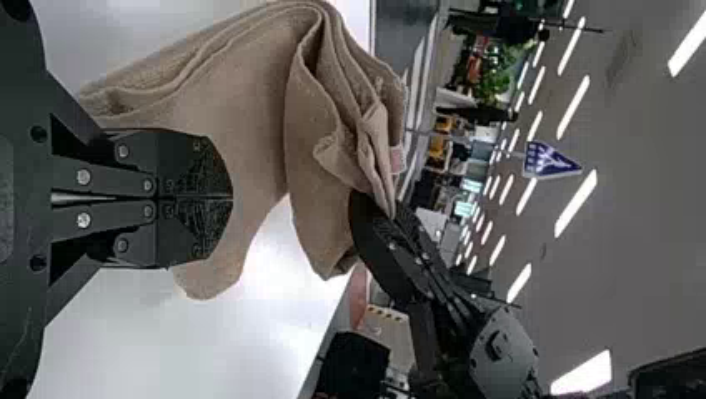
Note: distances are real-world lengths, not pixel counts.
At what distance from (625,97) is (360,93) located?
545.0 centimetres

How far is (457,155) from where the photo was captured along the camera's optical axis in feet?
28.903

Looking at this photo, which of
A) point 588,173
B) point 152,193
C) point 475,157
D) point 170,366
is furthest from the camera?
point 475,157

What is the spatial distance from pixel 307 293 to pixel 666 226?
372.7 cm

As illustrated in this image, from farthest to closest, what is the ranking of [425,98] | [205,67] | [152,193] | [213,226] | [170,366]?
[425,98] → [170,366] → [205,67] → [213,226] → [152,193]

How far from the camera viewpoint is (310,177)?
0.842ft

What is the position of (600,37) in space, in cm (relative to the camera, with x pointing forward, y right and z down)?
(577.8, 400.1, -260.7)

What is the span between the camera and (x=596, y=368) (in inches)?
143.01

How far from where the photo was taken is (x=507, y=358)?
0.244 metres

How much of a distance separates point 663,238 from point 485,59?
8181 millimetres

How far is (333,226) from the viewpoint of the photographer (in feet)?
0.884

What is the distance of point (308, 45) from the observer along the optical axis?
0.229 metres

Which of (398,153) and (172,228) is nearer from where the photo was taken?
(172,228)

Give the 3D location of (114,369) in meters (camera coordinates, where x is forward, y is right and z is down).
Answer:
(0.241, -0.161, 0.116)

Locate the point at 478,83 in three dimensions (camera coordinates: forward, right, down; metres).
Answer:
(10.142, 3.543, -3.226)

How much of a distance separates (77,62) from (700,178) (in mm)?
3944

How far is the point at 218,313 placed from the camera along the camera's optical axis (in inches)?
13.85

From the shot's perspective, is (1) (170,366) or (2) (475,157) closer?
(1) (170,366)

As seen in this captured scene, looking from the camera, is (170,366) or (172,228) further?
(170,366)

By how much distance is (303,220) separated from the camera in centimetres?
27.1

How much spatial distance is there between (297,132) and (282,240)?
9.32 inches

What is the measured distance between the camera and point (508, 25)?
5.360 meters

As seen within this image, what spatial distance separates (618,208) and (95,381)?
15.649 feet
